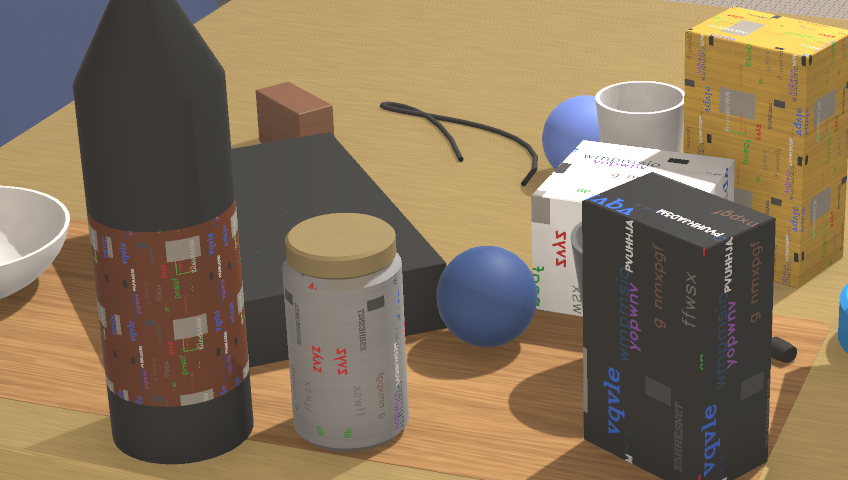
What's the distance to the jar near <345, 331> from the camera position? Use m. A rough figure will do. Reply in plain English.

Around 1.3 m.

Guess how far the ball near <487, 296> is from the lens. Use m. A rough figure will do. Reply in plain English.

1.4 m or so.

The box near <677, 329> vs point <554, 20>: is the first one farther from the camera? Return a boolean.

false

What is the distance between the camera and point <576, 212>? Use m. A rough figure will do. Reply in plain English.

The camera is 1.4 m from point <576, 212>.

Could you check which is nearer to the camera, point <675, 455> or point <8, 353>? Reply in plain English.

The closer one is point <675, 455>.

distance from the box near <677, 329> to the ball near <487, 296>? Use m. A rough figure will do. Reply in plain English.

Estimated: 0.2 m.

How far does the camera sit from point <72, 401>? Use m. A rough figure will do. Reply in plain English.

Looks like 1.4 m.

